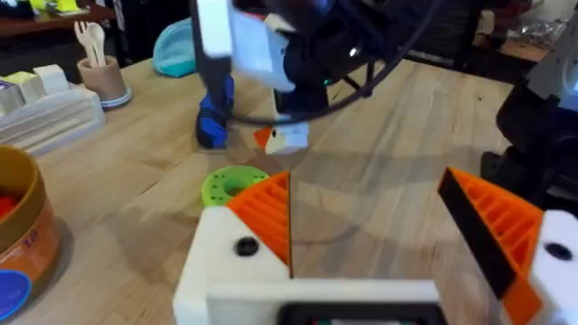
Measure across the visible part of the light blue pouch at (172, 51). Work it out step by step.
Actual span ≈ 9.5 cm
Opposite edges: (170, 25), (175, 76)
Span in pixels = √((175 - 170)² + (76 - 25)²) = 51 px
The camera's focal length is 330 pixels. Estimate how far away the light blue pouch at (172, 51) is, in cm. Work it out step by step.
Depth = focal length · actual span / span in pixels = 330 · 9.5 / 51 = 61.5 cm
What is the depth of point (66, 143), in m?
0.466
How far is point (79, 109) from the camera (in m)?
0.479
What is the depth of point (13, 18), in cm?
119.2
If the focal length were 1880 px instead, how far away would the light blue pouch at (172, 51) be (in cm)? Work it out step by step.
Depth = focal length · actual span / span in pixels = 1880 · 9.5 / 51 = 350.2 cm
